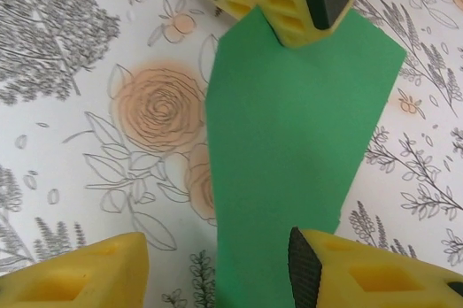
Work out how far left or right the paper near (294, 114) is from the claw. (Unit: mm) Answer in a sentence.
The left/right gap between the gripper fingers and the paper measures 33 mm to the right.
How much does the wrist need to advance for the fingertips to be even with the paper? (Unit: mm) Answer in a sentence.
Depth-wise, along the approach, the paper lies in front of the fingers by 67 mm.
